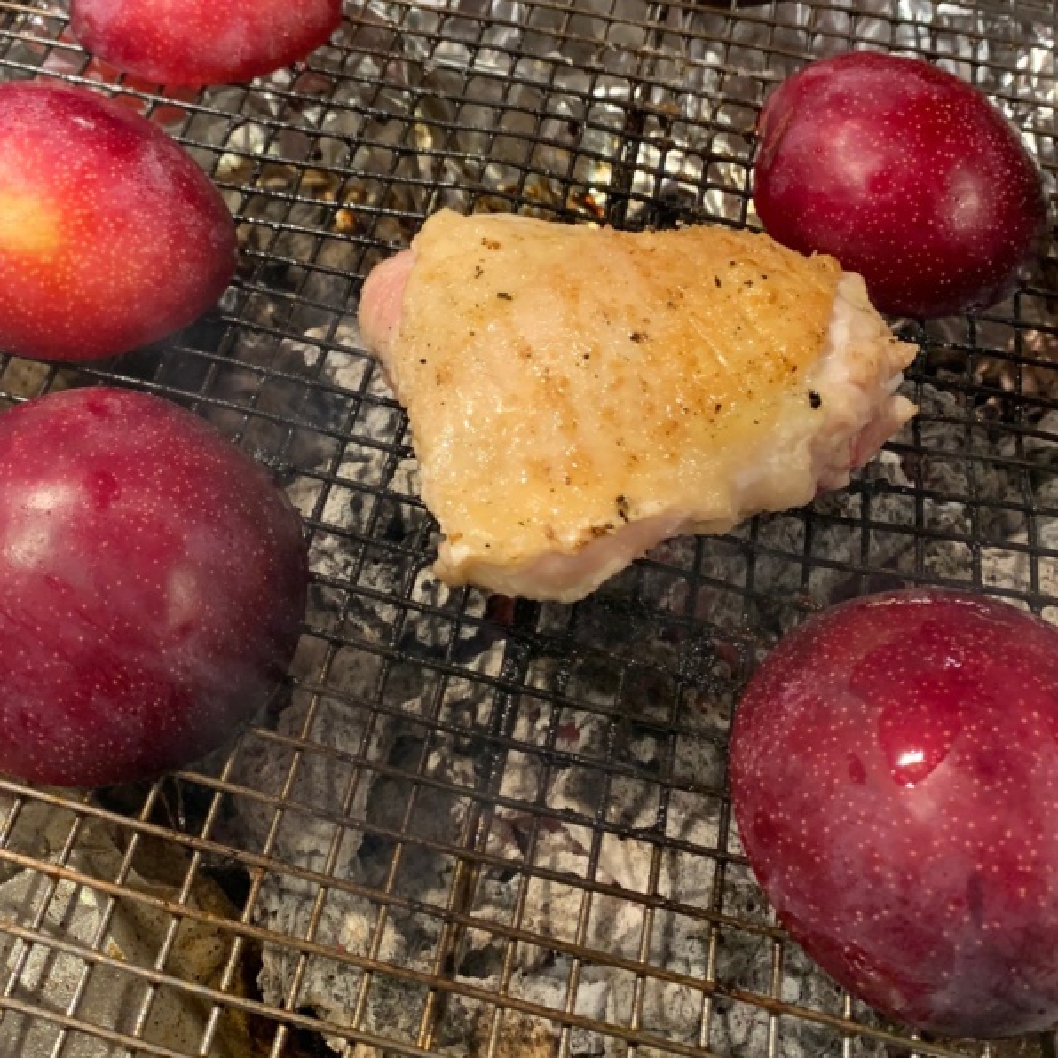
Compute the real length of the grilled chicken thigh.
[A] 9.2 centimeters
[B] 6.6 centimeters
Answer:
A
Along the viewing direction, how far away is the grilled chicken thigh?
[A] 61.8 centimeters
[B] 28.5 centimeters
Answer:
B
